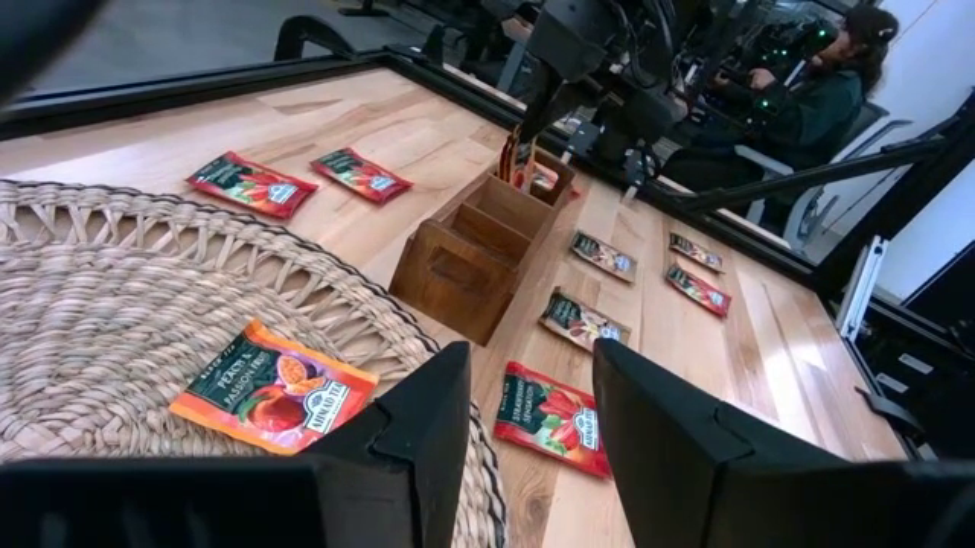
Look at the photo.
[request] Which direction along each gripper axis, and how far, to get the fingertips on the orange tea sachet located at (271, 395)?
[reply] 11.4 cm left; 7.6 cm down; 10.3 cm forward
